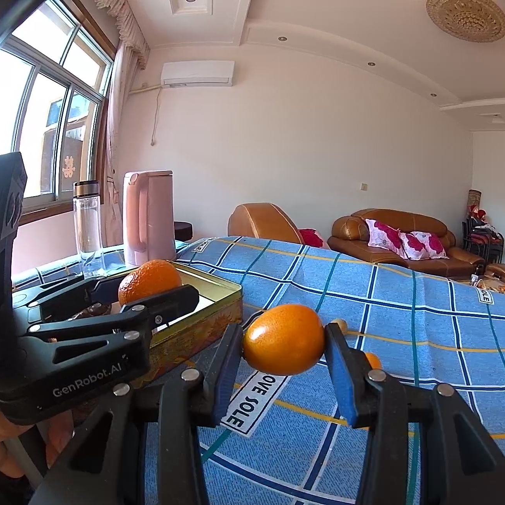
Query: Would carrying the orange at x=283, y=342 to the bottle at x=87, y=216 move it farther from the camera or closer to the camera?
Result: Farther
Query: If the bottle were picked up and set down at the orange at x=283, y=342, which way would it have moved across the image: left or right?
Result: Right
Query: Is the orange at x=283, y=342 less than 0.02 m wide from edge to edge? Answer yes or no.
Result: No
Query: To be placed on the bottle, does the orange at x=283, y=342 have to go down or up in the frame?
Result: Up
